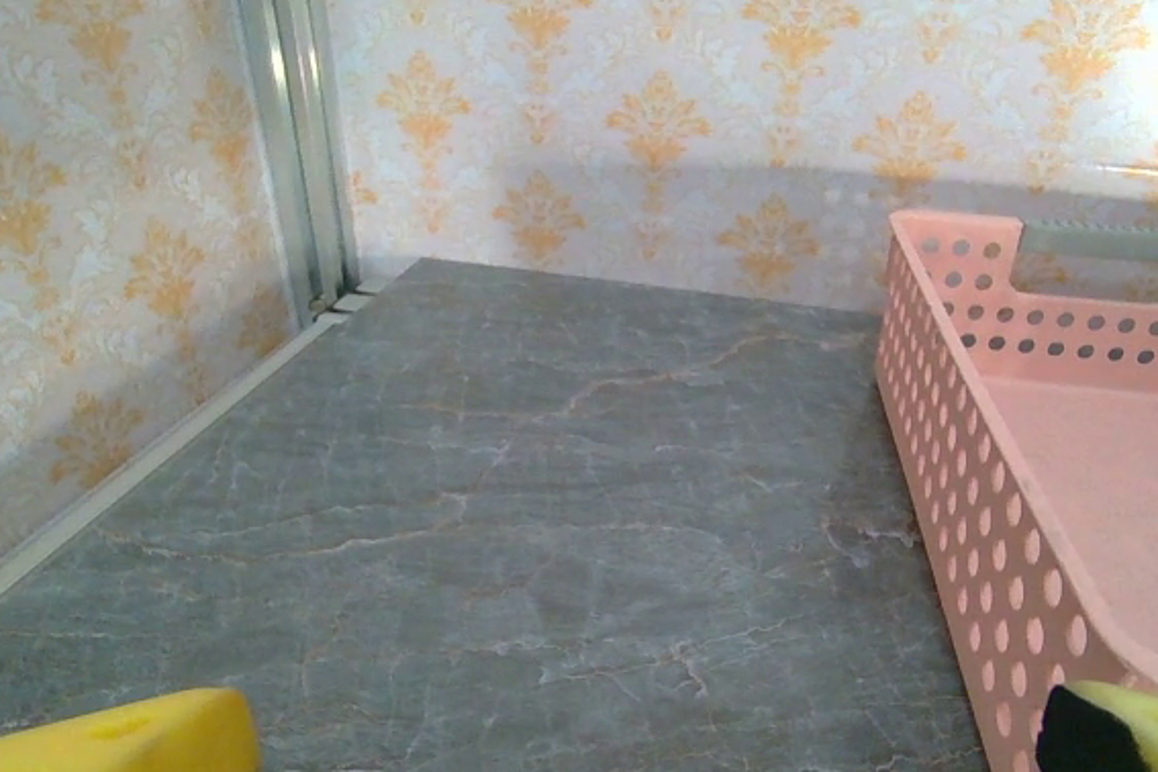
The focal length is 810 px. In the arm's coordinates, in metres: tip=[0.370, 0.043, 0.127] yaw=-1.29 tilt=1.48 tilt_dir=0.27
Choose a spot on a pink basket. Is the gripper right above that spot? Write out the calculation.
Pink basket: at (1095, 448)
Where the gripper would land: below the picture
Offset right in the picture ≈ 0.213 m
Offset up in the picture ≈ 0.245 m
Picture right, in the arm's axes = (cos(yaw), sin(yaw)) = (cos(-1.29), sin(-1.29)) = (0.277, -0.961)
Picture up, in the arm's axes = (-sin(yaw), cos(yaw)) = (0.961, 0.277)
Move = offset right × picture right + offset up × picture up = 0.213 × (0.277, -0.961) + 0.245 × (0.961, 0.277) = (0.294, -0.137) m
Goal = tip + move = (0.370, 0.043) + (0.294, -0.137) = (0.664, -0.094) m
Length of the move = √(0.294² + (-0.137)²) = 0.324 m
Lined up (within 0.02 m)? 0.324 ≥ 0.02, so no
